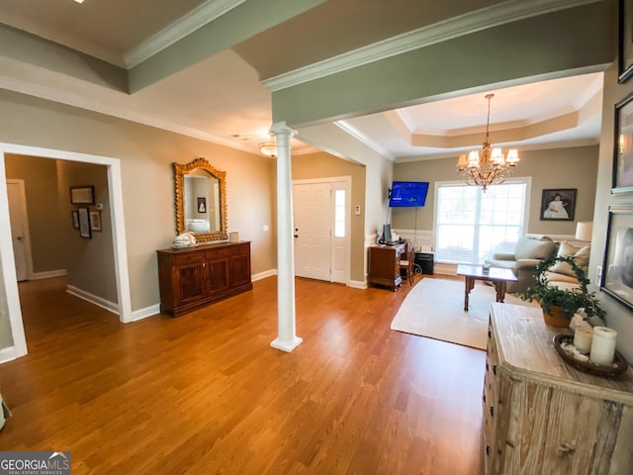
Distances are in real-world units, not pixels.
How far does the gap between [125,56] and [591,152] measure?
7.14 m

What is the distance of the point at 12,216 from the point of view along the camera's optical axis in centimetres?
548

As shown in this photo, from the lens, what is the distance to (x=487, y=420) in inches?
63.4

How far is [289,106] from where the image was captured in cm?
252

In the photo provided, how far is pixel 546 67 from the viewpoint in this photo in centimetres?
152

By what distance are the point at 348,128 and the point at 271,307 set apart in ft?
9.73

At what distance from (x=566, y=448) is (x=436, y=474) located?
740 millimetres

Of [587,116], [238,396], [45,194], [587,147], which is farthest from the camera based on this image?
[45,194]

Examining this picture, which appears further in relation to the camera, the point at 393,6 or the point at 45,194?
the point at 45,194

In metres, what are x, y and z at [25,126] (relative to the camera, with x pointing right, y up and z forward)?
(-2.93, 1.12, 2.66)

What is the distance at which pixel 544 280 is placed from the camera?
5.02 ft

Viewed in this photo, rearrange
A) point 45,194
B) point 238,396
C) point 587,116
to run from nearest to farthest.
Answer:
point 238,396, point 587,116, point 45,194

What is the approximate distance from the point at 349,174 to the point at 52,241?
6638 mm

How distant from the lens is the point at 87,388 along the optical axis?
2.24m

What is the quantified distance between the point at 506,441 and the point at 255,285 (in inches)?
181

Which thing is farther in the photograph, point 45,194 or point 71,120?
point 45,194

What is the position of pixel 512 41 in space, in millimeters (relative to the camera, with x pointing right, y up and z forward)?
(1177, 1177, 1585)

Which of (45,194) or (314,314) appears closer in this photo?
(314,314)

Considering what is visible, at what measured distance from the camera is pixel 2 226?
8.38 feet

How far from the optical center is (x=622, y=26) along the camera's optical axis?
1283 millimetres

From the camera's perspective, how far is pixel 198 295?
13.1ft

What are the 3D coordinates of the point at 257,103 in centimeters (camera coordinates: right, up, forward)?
(-68, 154, 303)

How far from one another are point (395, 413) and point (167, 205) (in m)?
3.89
